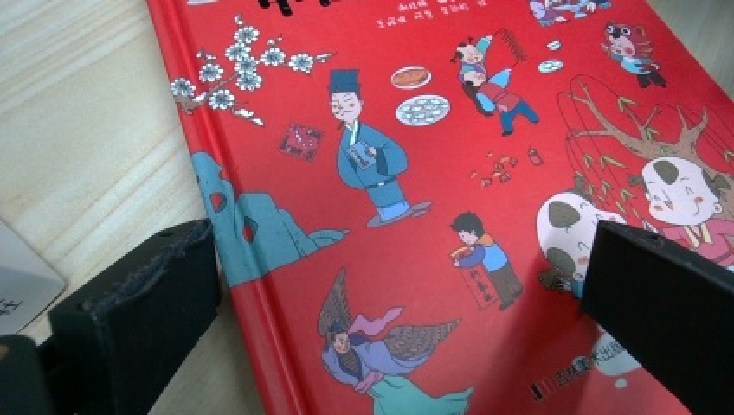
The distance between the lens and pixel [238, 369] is 0.091 m.
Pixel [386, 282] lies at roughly 0.085 m from the camera.
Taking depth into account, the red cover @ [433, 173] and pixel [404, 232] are 0.018 m apart.
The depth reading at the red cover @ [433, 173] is 0.097 m.
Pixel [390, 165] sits 0.096 m from the camera.
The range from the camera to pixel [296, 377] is 0.077 m.
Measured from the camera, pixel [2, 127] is 0.106 m away.
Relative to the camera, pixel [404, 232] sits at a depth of 0.090 m.
